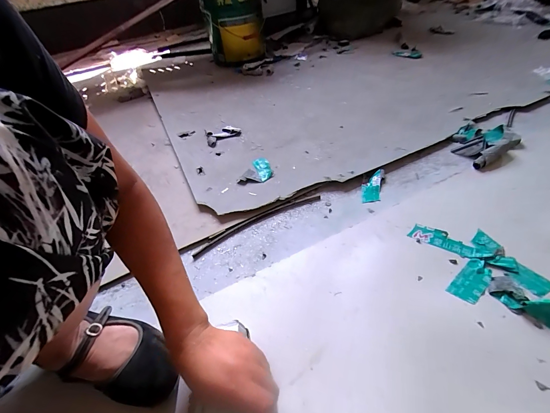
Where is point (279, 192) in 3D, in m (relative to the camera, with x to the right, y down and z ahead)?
(0.011, -0.033, 0.635)

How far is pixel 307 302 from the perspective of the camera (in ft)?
1.527

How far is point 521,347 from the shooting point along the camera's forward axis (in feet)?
1.252

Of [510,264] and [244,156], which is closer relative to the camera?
[510,264]

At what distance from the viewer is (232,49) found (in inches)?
53.52

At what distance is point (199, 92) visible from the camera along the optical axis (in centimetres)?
117.4

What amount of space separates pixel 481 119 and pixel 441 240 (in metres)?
0.512

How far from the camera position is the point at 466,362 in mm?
374

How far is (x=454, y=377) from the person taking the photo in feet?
1.190

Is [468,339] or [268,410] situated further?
[468,339]

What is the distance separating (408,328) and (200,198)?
19.46 inches

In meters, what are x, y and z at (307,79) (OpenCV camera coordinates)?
(0.140, -0.545, 1.168)

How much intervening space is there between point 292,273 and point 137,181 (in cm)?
30.3

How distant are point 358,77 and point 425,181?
64.0 centimetres

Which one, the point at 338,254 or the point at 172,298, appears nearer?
the point at 172,298

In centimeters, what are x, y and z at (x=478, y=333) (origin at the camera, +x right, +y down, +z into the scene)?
(29.8, 18.5, 39.7)

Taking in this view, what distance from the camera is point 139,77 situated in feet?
4.439

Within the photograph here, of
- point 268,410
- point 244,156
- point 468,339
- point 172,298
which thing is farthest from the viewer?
point 244,156

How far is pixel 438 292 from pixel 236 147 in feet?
2.047

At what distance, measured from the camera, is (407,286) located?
459mm

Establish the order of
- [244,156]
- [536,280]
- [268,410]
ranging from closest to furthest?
[268,410] < [536,280] < [244,156]

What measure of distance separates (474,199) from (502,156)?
19.1 centimetres

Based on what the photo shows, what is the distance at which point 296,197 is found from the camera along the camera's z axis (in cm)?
63.5
